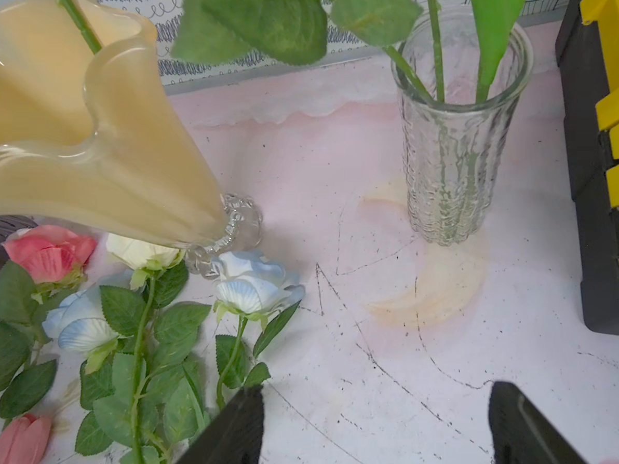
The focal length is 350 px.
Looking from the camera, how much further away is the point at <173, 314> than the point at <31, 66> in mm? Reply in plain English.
The gap is 129 mm.
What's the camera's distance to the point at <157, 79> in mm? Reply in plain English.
Approximately 231 mm.
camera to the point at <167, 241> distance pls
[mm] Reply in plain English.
Maybe 327 mm.
